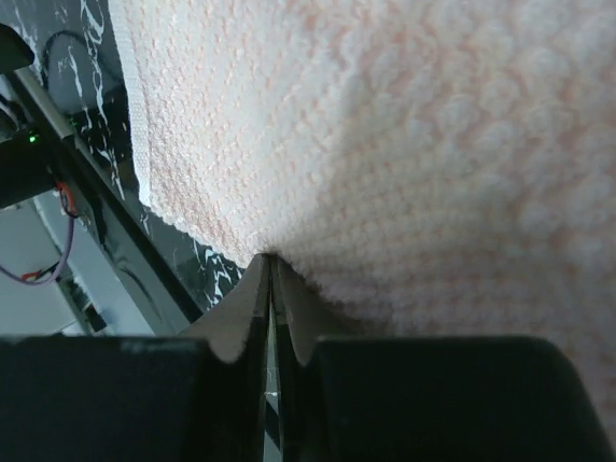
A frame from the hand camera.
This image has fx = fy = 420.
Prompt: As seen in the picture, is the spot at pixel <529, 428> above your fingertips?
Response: No.

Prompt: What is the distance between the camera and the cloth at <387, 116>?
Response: 8.6 cm.

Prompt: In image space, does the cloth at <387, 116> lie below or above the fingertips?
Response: Above.

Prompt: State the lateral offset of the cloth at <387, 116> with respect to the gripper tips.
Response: Right by 2.4 cm.

